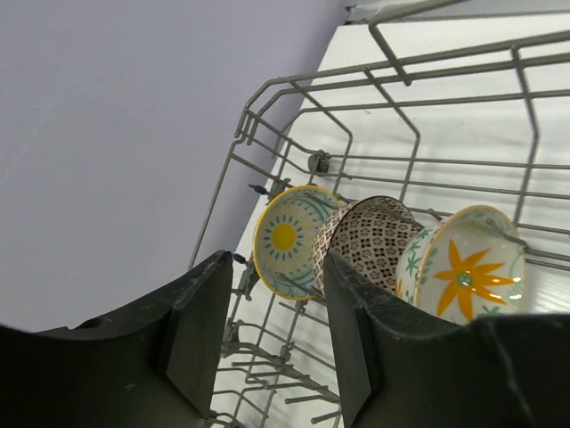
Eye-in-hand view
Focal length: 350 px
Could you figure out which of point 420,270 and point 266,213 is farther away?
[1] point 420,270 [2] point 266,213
2
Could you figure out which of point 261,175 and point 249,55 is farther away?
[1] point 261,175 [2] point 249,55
1
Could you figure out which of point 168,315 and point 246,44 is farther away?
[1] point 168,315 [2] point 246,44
2
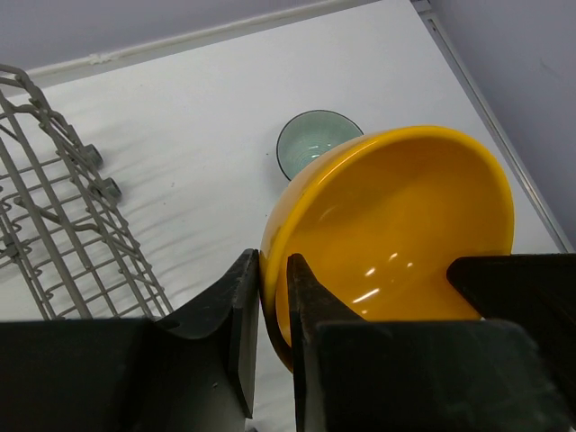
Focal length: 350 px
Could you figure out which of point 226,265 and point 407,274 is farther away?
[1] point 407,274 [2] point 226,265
2
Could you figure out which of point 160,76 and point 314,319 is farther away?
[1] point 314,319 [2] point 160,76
2
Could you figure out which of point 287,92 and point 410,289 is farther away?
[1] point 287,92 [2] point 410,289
1
